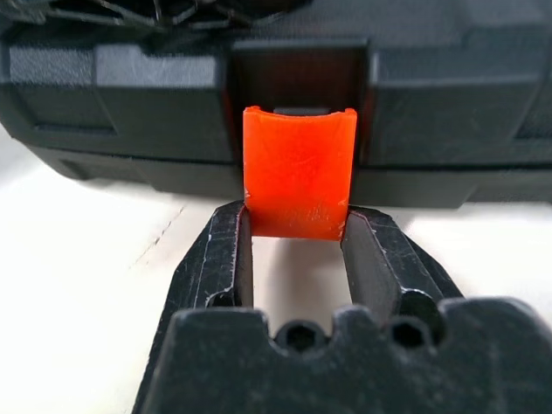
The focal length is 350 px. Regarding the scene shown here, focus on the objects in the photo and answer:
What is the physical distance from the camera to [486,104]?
8.0cm

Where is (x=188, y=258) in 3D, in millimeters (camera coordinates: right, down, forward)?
(-18, 11, 72)

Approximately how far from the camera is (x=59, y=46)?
0.094 m

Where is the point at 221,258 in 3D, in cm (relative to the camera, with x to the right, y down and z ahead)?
(-1.1, 1.0, 6.9)

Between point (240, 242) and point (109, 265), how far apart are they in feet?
0.242

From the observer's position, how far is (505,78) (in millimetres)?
75

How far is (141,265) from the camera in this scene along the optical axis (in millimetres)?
124

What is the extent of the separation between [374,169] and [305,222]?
0.024 metres

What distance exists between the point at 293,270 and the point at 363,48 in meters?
0.067

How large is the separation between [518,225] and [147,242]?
0.135 metres

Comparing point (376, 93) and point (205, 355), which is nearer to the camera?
point (205, 355)

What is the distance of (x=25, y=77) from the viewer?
0.096 meters

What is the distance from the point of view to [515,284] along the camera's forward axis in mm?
111

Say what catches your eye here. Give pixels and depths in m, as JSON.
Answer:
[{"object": "small orange latch", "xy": [299, 180], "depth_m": 0.092}]

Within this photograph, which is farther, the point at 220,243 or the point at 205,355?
the point at 220,243

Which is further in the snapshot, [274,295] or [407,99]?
[274,295]

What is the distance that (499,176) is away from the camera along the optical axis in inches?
3.93

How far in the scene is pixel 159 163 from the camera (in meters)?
0.113
